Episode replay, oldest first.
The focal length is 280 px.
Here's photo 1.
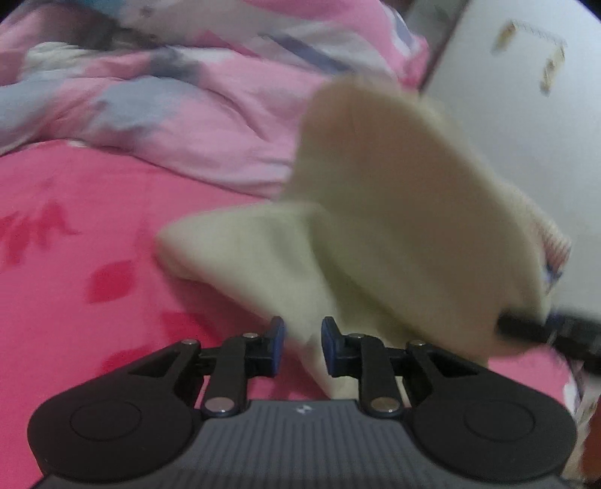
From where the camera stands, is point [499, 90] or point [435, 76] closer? Point [499, 90].
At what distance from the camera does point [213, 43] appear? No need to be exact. 0.40 metres.
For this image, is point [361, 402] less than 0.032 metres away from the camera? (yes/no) No.
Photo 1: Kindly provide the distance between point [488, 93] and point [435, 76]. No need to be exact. 0.45 metres.
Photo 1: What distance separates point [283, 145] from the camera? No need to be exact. 0.42 metres.
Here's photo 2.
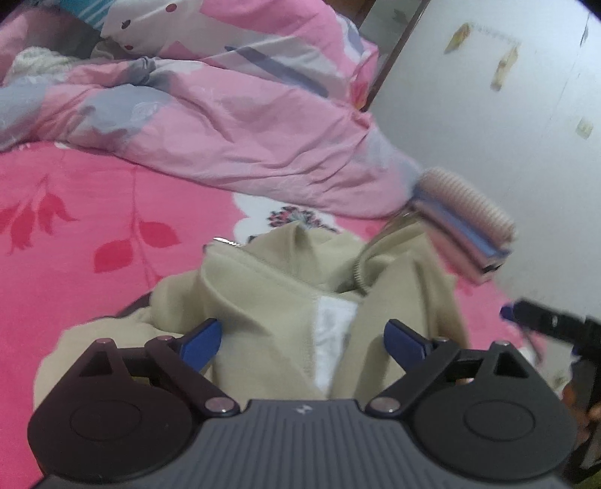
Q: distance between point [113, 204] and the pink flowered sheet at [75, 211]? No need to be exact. 0.05 metres.
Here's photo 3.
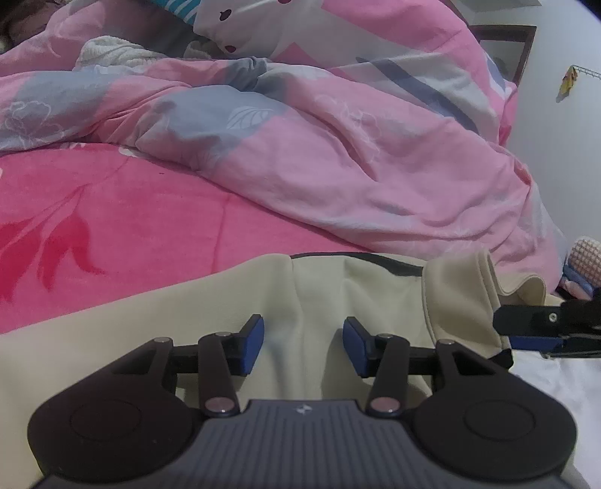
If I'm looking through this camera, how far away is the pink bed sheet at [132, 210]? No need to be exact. 0.20 metres.
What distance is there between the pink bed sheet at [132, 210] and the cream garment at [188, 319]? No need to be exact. 0.14 metres.
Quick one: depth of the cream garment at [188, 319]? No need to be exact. 0.13 metres.
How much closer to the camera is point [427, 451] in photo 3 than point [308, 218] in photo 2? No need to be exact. 0.44 metres.
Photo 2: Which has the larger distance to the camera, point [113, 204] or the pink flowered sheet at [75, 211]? Point [113, 204].
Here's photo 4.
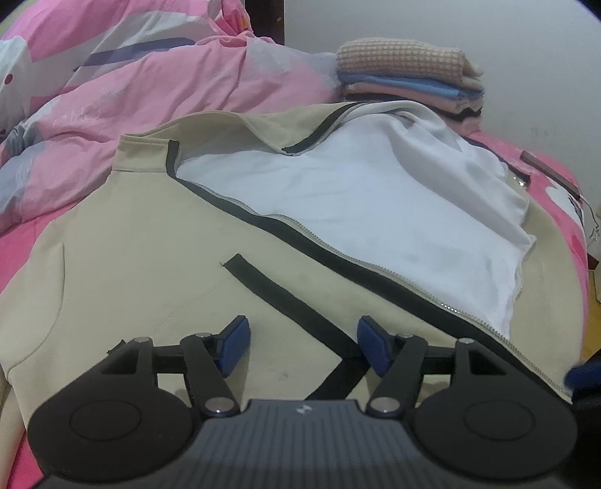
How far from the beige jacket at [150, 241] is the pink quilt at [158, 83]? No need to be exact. 0.35 metres.
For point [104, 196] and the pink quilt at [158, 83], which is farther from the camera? The pink quilt at [158, 83].
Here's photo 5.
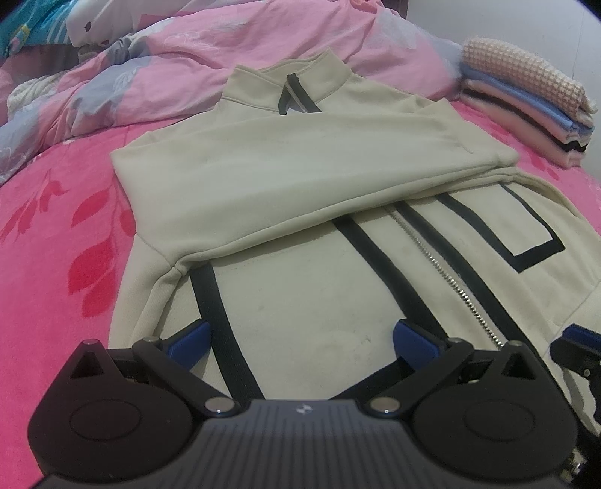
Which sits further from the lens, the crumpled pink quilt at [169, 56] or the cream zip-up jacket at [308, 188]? The crumpled pink quilt.
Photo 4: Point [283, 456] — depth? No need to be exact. 0.05 metres.
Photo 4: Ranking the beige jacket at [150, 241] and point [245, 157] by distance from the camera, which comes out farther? Point [245, 157].
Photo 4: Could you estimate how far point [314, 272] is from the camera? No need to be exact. 0.20 metres.
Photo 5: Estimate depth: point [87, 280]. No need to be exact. 0.17 metres.
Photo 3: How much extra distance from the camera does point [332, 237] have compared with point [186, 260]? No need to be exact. 0.09 metres.
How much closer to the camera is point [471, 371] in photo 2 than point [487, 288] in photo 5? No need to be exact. 0.07 metres.
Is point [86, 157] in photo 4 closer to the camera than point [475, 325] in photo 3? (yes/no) No.
